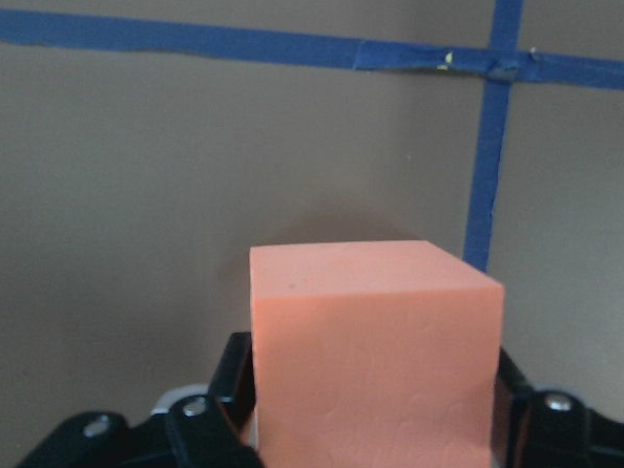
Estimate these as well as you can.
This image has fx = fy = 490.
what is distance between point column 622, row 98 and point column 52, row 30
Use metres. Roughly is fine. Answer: 0.19 metres
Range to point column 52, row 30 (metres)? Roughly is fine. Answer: 0.15 metres
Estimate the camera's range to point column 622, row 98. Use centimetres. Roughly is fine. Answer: 17 centimetres
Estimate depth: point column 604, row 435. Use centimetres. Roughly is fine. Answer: 10 centimetres
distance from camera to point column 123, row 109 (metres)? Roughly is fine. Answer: 0.16 metres
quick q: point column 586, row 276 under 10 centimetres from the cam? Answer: no
